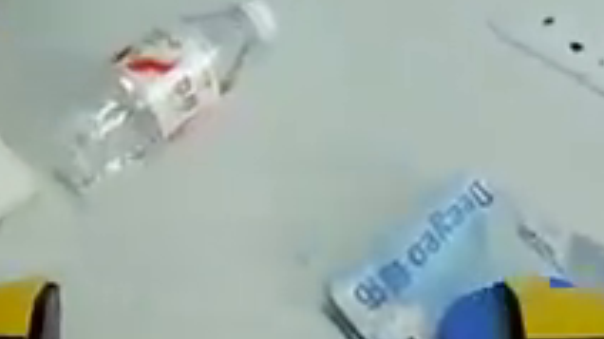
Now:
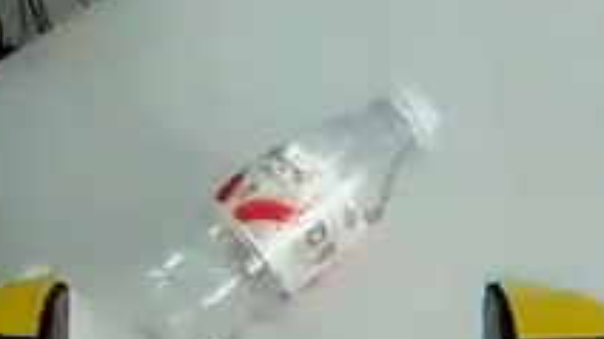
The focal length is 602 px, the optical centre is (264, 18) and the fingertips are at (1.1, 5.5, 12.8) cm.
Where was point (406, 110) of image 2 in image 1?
[252, 13]
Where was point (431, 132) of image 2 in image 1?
[272, 30]
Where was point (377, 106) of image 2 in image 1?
[231, 10]
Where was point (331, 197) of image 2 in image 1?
[196, 65]
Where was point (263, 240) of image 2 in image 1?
[145, 88]
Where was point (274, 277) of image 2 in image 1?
[153, 118]
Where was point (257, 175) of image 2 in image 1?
[142, 45]
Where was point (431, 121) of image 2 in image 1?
[272, 22]
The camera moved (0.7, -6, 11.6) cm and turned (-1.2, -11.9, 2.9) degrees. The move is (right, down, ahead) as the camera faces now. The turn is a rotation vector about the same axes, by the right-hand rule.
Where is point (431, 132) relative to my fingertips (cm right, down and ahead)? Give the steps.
Same point in image 1: (272, 30)
Lens distortion: small
Without the rotation = (272, 30) rotated by (1.2, 11.9, -2.9) degrees = (399, 14)
Shift in y = 14 - 132 = -118 px
Pixels from centre = 14 - 18 = -4 px
Depth = (focal length × move down - pixels from centre × move ahead) / shift = (602 × (-6) - (-4) × 11.6) / (-118) = (-3612 - (-46.4)) / (-118) = -3565.6 / (-118) = 30.2 cm
Right of the camera ≈ 8.7 cm
Down from the camera ≈ 6.0 cm
From the fingertips = (right, down, depth) - fingertips = (8.7, 6.0, 30.2) - (1.1, 5.5, 12.8) = (7.6, 0.5, 17.4) cm
Would closing now pinch that exact spot? no
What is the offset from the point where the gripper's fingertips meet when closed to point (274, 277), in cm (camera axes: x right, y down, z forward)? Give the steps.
Same point in image 1: (153, 118)
Lens distortion: too large to triangulate
Estimated depth ≈ 24.6 cm
Right of the camera ≈ 0.5 cm
Down from the camera ≈ 11.4 cm
From the fingertips = (right, down, depth) - fingertips = (0.5, 11.4, 24.6) - (1.1, 5.5, 12.8) = (-0.6, 5.9, 11.8) cm
Would closing now pinch that exact spot? no
